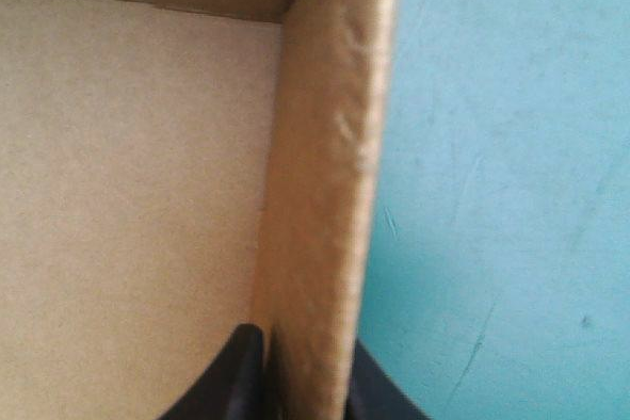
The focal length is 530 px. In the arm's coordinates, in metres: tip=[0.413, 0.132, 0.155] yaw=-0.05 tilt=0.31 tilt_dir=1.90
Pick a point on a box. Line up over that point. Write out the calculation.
Box: pixel (162, 170)
Spot straight below the gripper: (312, 302)
Gap right in the picture ≈ -0.053 m
Gap up in the picture ≈ 0.046 m
Picture right, in the arm's axes = (cos(yaw), sin(yaw)) = (cos(-0.05), sin(-0.05)) = (0.999, -0.050)
Picture up, in the arm's axes = (-sin(yaw), cos(yaw)) = (0.050, 0.999)
Move = gap right * picture right + gap up * picture up = -0.053 * (0.999, -0.050) + 0.046 * (0.050, 0.999) = (-0.051, 0.049) m
Target = tip + move = (0.413, 0.132) + (-0.051, 0.049) = (0.362, 0.181) m
Distance to move = sqrt((-0.051)^2 + 0.049^2) = 0.071 m
Lined up already (within 0.02 m)? 0.071 >= 0.02, so no
